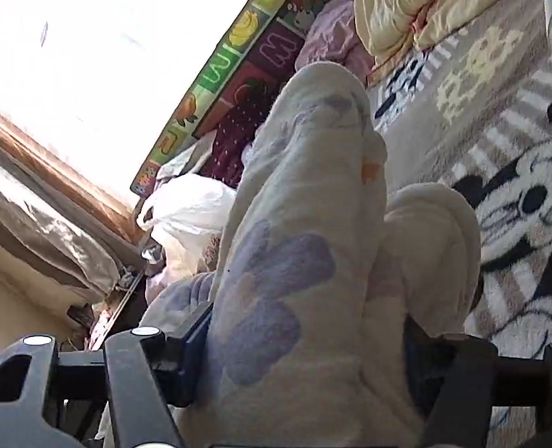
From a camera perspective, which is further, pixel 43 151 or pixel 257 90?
pixel 43 151

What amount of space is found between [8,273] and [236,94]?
1.51m

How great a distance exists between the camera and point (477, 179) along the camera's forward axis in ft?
1.21

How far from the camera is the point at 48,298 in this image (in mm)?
2246

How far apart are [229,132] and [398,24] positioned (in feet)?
2.62

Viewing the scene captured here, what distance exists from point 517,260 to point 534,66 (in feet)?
0.69

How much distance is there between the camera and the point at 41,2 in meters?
1.68

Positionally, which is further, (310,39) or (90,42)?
(90,42)

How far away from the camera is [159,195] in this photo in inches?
51.41

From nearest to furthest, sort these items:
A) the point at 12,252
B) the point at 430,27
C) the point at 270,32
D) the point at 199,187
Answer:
the point at 430,27, the point at 199,187, the point at 270,32, the point at 12,252

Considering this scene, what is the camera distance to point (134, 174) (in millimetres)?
1919

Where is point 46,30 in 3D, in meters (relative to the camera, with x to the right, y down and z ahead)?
(-0.933, -0.764, 1.734)

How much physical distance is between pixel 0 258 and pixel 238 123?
1.49m

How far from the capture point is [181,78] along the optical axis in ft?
5.75

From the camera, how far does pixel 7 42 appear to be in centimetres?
177.8

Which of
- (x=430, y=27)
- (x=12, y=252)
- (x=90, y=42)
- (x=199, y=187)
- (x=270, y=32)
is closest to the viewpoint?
(x=430, y=27)

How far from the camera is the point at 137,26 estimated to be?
168.6cm

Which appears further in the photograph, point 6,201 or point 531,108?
point 6,201

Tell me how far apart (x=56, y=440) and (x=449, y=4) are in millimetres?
776

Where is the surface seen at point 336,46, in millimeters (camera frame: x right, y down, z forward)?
(148, -437, 1165)

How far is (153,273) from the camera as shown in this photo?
155.5cm

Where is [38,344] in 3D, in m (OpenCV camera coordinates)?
(-0.045, 0.023, 0.085)

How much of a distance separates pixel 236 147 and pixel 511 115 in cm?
113.0
